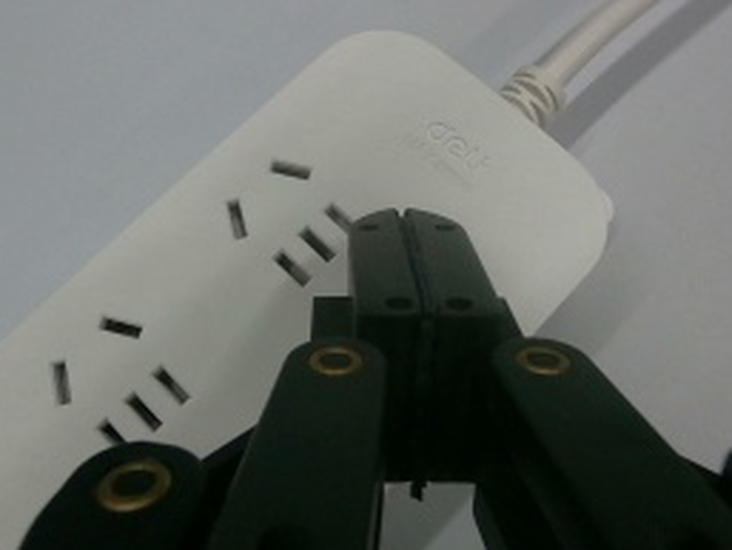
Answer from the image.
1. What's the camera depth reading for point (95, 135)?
About 15.9 centimeters from the camera.
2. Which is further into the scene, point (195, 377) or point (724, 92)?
That would be point (724, 92).
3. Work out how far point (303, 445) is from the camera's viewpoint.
It's roughly 6.2 centimeters from the lens.
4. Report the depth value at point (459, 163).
About 12.0 centimeters from the camera.
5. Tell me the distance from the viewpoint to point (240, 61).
The camera is 16.5 centimeters from point (240, 61).
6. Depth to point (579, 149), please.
The depth is 15.4 centimeters.
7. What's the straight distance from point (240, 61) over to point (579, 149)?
They're about 9.0 centimeters apart.
